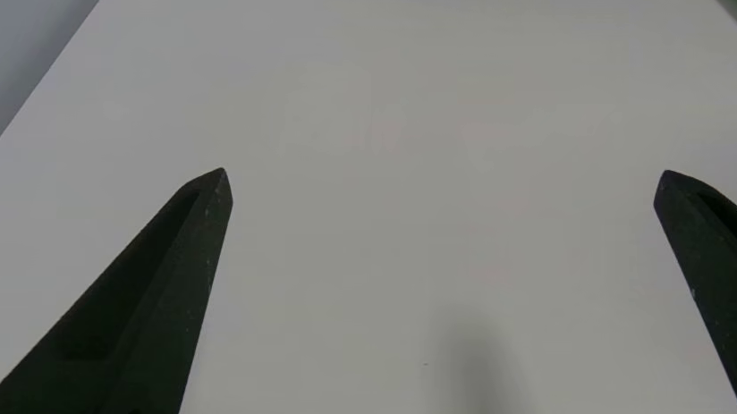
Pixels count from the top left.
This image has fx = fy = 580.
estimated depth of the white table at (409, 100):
29.7 cm.
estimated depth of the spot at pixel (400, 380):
19.0 cm.
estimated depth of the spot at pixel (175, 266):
9.1 cm.
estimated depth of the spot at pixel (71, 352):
7.6 cm.
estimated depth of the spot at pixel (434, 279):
21.6 cm.
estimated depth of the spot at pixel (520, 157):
25.6 cm.
